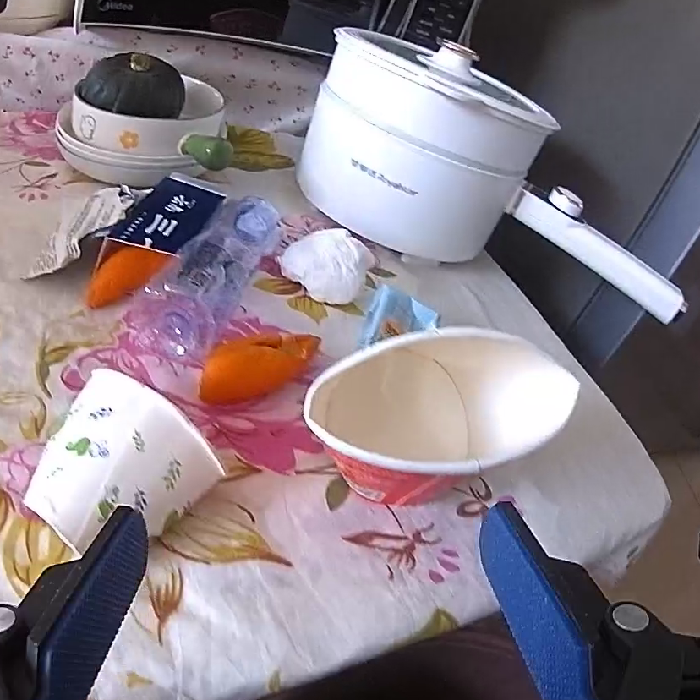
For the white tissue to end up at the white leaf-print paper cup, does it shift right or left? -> Left.
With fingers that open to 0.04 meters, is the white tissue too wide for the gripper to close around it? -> Yes.
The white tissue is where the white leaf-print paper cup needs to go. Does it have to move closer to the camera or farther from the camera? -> Farther.
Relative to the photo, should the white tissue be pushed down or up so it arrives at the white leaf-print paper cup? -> Down.
